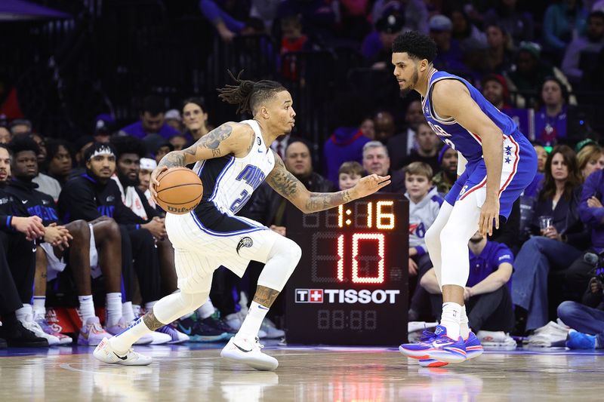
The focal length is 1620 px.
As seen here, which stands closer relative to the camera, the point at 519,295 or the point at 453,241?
the point at 453,241

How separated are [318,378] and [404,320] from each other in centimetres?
478

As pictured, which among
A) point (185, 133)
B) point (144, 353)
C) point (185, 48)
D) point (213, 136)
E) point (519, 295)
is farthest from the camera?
point (185, 48)

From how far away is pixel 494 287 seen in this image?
48.8 feet

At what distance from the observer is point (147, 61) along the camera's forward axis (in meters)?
23.1

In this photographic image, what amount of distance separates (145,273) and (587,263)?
13.6 feet

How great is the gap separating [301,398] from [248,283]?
8643mm

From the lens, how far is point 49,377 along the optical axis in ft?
31.3

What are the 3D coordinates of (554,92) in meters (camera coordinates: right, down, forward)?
(3.12, -1.35, 19.99)

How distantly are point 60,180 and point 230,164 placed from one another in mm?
6512

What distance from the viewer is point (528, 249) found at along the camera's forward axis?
15.7m

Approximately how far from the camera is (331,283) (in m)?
14.2

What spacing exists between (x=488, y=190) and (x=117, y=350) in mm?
2605

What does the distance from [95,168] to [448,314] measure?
18.3 feet

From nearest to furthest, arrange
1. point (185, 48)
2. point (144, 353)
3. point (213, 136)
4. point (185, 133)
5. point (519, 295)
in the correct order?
point (213, 136), point (144, 353), point (519, 295), point (185, 133), point (185, 48)

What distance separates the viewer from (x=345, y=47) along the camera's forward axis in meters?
22.1

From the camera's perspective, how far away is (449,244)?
10445 mm

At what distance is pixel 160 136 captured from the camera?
18115 millimetres

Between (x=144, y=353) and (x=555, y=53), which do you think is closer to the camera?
(x=144, y=353)

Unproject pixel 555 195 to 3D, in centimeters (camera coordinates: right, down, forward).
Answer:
(258, -5, 1645)

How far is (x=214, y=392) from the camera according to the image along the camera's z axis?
842 centimetres

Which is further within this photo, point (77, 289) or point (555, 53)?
point (555, 53)

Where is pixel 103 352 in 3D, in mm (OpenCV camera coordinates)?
(-1293, 986, 10501)
